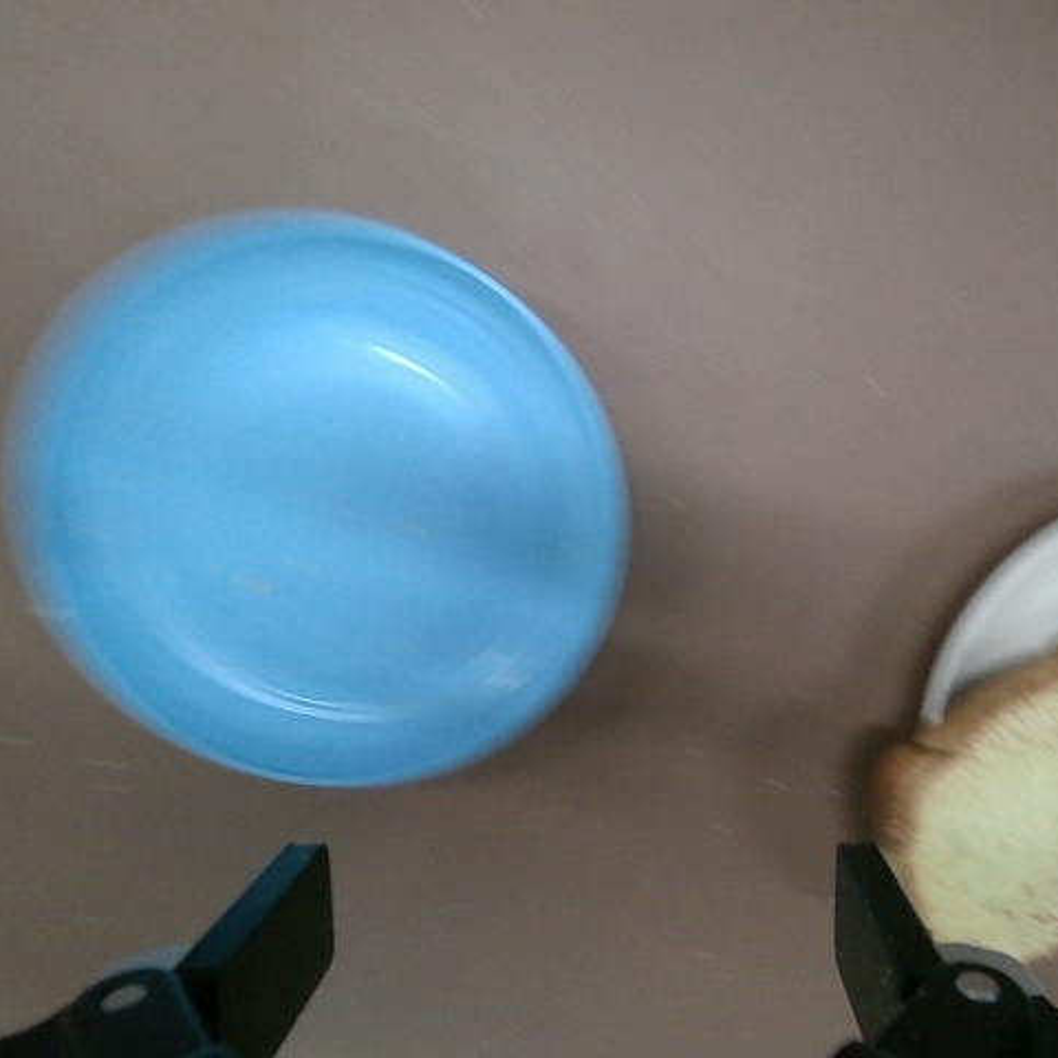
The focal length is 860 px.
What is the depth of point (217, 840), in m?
0.34
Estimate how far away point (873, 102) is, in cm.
30.4
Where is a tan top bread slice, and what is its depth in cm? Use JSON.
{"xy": [1026, 814], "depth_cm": 33.6}
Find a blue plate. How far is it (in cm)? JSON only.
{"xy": [316, 497], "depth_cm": 30.9}
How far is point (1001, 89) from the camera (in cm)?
30.6
